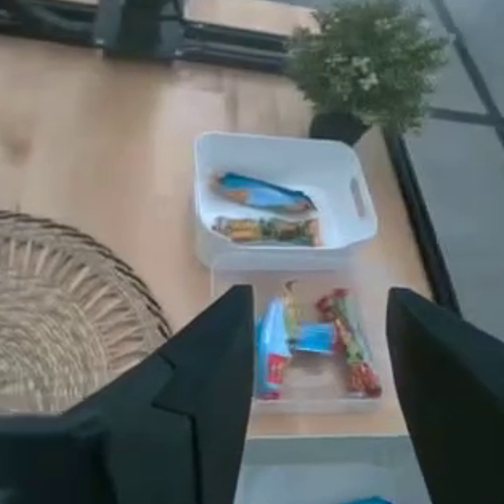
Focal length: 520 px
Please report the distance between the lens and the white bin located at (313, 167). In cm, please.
63.8 cm
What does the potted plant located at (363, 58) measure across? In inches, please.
7.0 in
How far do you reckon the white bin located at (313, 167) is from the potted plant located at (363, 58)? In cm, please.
14.0 cm
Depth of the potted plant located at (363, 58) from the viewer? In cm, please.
57.1 cm
